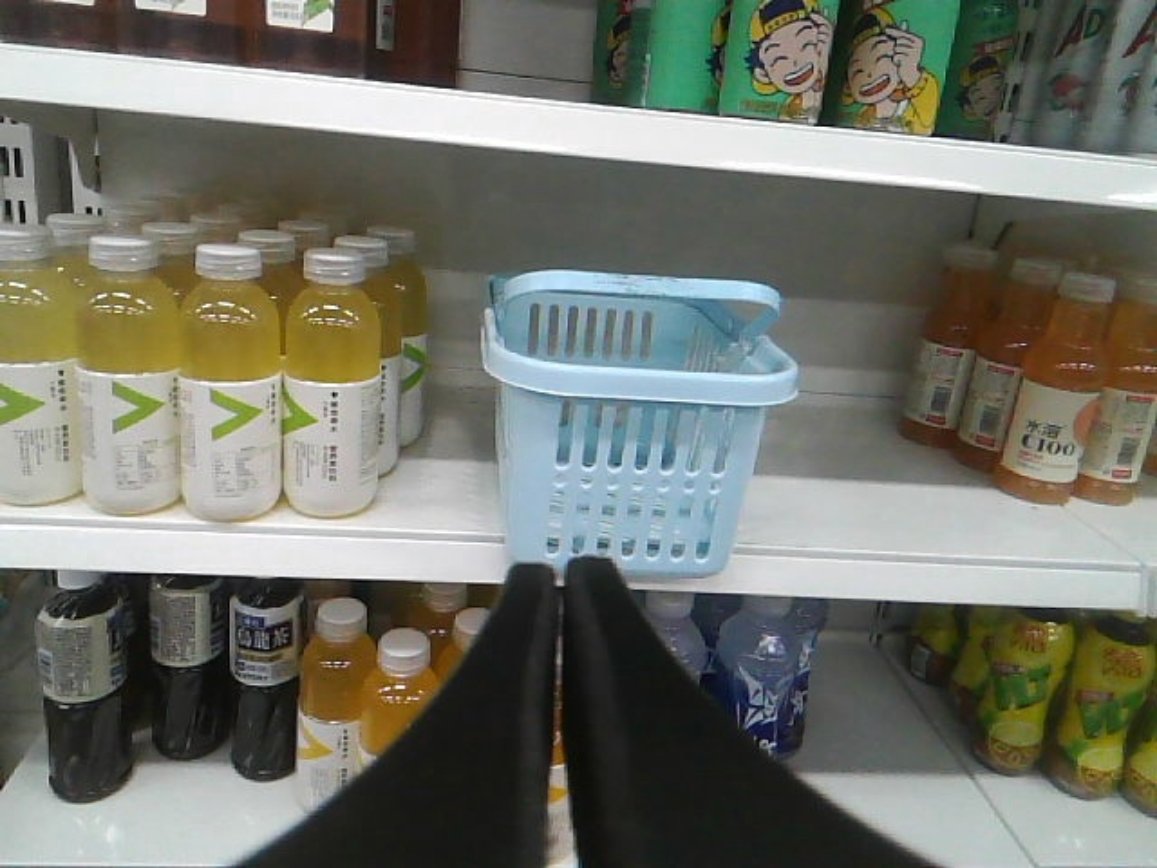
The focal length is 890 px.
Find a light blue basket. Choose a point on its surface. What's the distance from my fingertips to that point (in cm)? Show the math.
Where the fingertips would meet: pixel (557, 621), depth ≈ 12.0 cm
Light blue basket: pixel (640, 387), depth ≈ 51.3 cm
Ahead = object depth - fingertip depth = 51.3 - 12.0 = 39.3 cm
Right of the fingertips ≈ 4.9 cm
Down from the fingertips ≈ -3.6 cm
Distance = √(ahead² + right² + down²) = √(39.3² + 4.9² + (-3.6)²) = 39.8 cm
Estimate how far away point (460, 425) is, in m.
0.821
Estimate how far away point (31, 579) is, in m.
0.901
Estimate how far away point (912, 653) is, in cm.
102.5
